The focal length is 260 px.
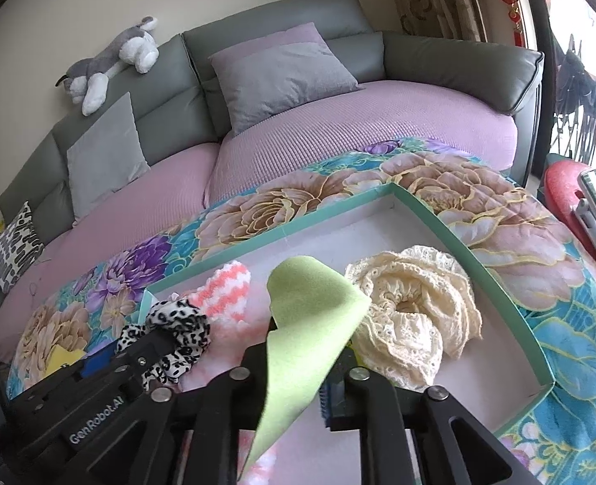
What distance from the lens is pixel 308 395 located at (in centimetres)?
7.5

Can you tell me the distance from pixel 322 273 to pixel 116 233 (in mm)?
560

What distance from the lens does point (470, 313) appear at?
12.5 cm

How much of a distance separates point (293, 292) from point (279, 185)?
0.28 meters

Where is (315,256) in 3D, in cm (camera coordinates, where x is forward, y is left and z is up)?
(24.2, -1.7, -1.3)

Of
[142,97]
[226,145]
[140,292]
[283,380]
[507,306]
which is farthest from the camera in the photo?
[142,97]

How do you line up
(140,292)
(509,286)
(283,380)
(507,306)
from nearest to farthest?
(283,380) < (507,306) < (509,286) < (140,292)

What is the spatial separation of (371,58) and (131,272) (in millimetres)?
1054

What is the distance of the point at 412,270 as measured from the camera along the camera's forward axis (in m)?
0.14

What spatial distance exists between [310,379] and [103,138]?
1062mm

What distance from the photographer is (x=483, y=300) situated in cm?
14.8

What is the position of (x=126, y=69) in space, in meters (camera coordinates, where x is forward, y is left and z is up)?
(0.720, 0.713, 0.745)

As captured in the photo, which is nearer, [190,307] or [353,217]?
[190,307]

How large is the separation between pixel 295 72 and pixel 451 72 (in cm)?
48.3

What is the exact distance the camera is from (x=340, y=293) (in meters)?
0.10

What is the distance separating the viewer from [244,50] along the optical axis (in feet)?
2.18

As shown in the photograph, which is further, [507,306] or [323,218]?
[323,218]

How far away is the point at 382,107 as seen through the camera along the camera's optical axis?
0.51 meters

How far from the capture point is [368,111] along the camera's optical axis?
511 mm

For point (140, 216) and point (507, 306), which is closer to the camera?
point (507, 306)

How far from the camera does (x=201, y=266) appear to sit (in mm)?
251

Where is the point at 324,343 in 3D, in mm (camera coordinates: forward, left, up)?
(87, -9, -36)

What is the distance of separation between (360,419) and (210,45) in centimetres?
115.1
